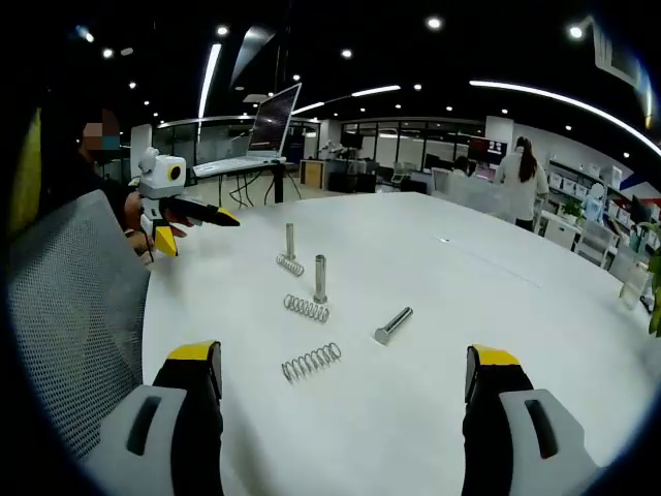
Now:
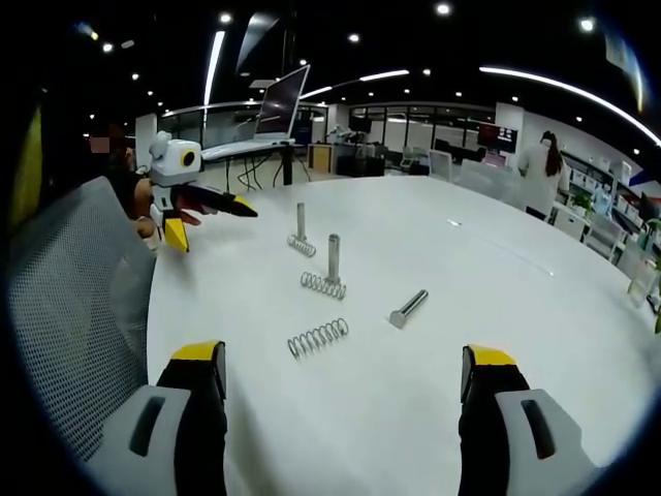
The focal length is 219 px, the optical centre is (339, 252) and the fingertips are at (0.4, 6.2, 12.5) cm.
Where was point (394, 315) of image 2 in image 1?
[378, 333]
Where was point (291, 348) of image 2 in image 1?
[285, 372]
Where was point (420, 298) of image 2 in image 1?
[404, 315]
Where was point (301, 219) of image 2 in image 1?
[290, 239]
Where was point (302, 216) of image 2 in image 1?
[291, 236]
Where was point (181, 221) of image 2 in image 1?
[170, 230]
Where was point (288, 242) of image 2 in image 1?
[277, 261]
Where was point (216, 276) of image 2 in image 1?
[206, 293]
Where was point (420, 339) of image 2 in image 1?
[407, 356]
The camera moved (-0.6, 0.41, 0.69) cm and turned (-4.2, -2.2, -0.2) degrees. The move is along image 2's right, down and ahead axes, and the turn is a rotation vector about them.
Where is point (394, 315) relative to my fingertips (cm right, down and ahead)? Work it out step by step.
Same point in image 1: (378, 333)
Lens distortion: small
Without the rotation = (378, 333) rotated by (4.2, 2.2, 0.2) degrees = (385, 316)
Parallax in x = 385 - 394 = -9 px, too small to triangulate
Depth ≈ 19.8 cm
Right of the camera ≈ 5.2 cm
Down from the camera ≈ 6.0 cm
From the fingertips = (right, down, depth) - fingertips = (5.2, 6.0, 19.8) - (0.4, 6.2, 12.5) = (4.8, -0.2, 7.3) cm
Is that point where the fingertips would close? no
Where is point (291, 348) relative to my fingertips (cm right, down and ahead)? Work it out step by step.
Same point in image 1: (285, 372)
Lens distortion: too large to triangulate
Depth ≈ 16.9 cm
Right of the camera ≈ -4.0 cm
Down from the camera ≈ 8.1 cm
From the fingertips = (right, down, depth) - fingertips = (-4.0, 8.1, 16.9) - (0.4, 6.2, 12.5) = (-4.4, 1.9, 4.4) cm
Is that point where the fingertips would close? no
